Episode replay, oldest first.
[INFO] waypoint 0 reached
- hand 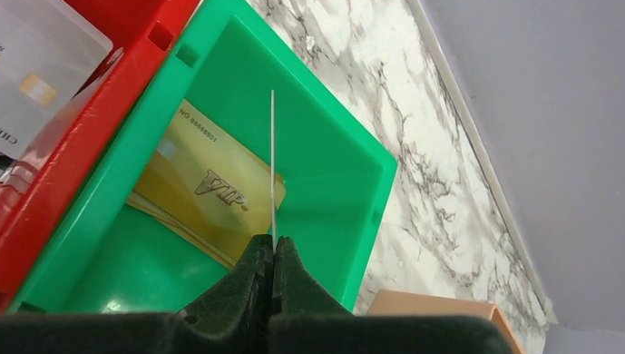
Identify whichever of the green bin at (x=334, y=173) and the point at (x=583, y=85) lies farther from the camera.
the point at (x=583, y=85)
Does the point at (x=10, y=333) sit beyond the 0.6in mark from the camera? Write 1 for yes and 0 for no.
1
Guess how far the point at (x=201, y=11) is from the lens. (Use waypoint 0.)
5in
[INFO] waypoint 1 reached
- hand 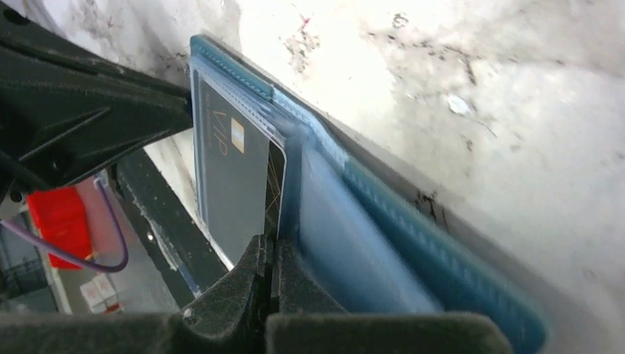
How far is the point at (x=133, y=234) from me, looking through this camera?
16in
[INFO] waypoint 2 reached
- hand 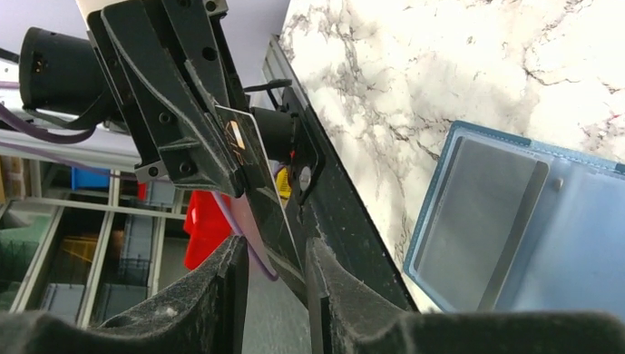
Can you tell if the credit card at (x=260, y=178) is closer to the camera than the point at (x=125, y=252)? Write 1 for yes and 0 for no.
1
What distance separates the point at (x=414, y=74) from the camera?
12in
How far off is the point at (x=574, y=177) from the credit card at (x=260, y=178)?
5in
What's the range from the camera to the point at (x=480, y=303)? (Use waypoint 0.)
10in
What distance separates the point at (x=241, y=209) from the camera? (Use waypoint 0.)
9in
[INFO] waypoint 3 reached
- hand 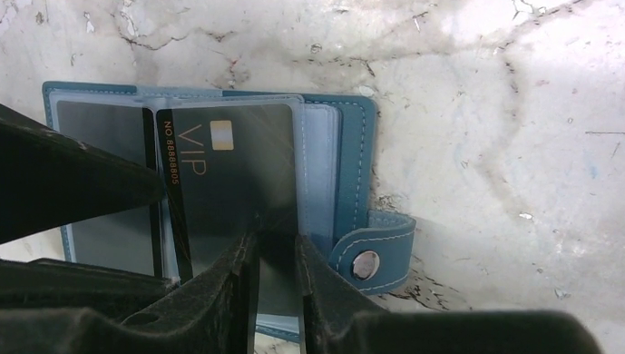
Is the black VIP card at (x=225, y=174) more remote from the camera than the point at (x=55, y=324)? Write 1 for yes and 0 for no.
1
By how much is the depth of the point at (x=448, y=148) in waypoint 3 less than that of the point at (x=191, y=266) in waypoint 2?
28in
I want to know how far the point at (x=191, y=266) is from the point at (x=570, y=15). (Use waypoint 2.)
32in
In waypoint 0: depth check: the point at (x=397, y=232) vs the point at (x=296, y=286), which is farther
the point at (x=397, y=232)
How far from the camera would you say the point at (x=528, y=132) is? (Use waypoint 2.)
8in
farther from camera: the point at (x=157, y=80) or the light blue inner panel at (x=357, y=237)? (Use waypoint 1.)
the point at (x=157, y=80)
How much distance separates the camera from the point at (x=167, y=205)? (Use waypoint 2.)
103in
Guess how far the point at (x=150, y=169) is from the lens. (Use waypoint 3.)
6in
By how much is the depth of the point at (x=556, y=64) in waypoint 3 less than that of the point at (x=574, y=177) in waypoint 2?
2in
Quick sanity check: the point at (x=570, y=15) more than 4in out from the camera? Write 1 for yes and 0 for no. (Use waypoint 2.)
1
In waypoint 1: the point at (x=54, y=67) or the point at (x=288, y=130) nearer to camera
the point at (x=288, y=130)
